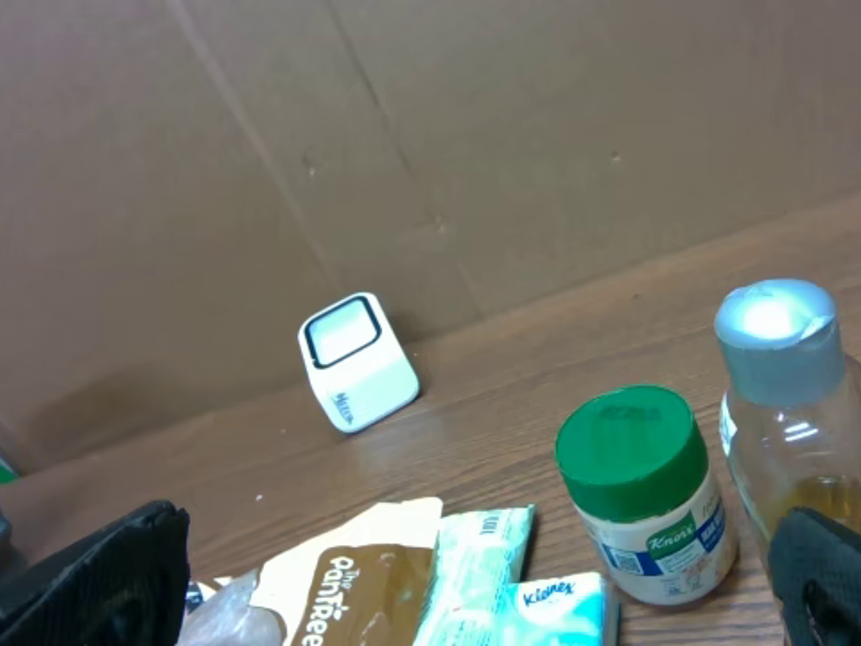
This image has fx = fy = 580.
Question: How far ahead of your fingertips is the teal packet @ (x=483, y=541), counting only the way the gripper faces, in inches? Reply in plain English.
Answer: For the fingertips to be even with the teal packet @ (x=483, y=541), the arm must advance 6.7 inches.

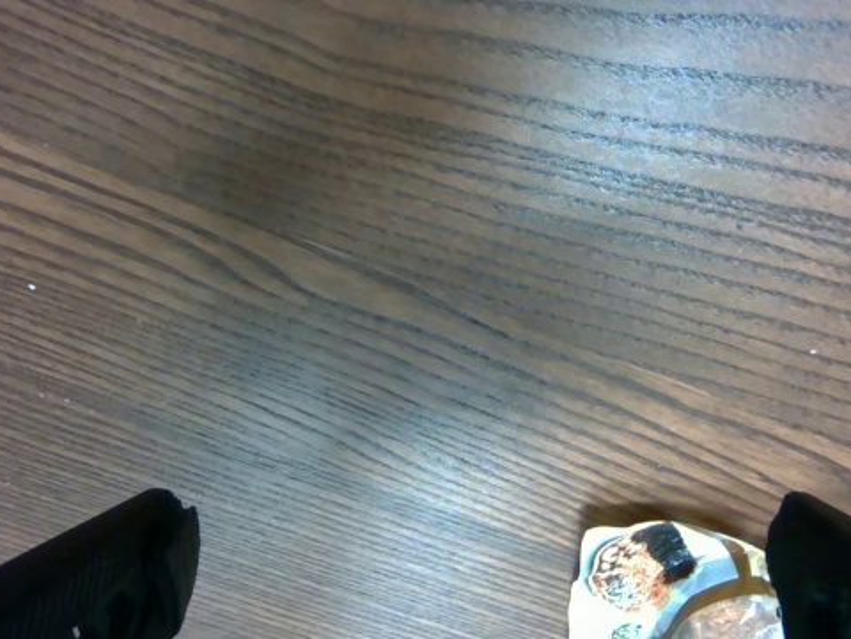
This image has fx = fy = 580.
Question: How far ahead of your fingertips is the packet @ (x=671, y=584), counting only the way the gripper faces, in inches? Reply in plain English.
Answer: For the fingertips to be even with the packet @ (x=671, y=584), the arm must advance 2.7 inches.

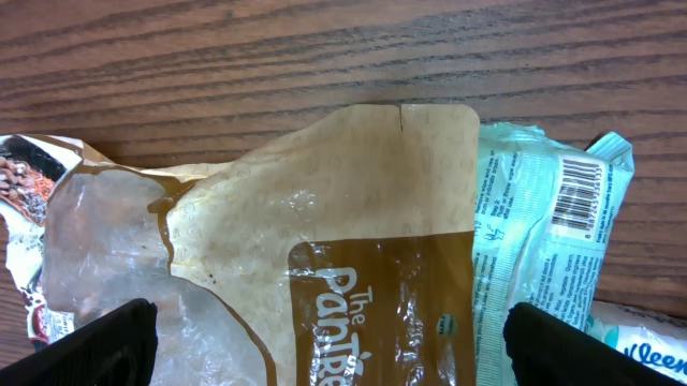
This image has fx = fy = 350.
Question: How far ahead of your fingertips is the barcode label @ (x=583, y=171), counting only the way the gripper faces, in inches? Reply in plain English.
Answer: For the fingertips to be even with the barcode label @ (x=583, y=171), the arm must advance 1.6 inches.

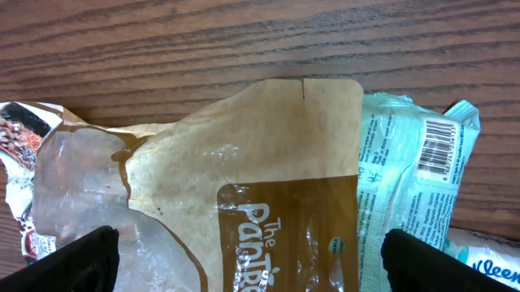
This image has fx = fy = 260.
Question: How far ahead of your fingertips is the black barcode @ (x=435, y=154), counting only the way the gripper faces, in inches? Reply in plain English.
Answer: For the fingertips to be even with the black barcode @ (x=435, y=154), the arm must advance 1.4 inches.

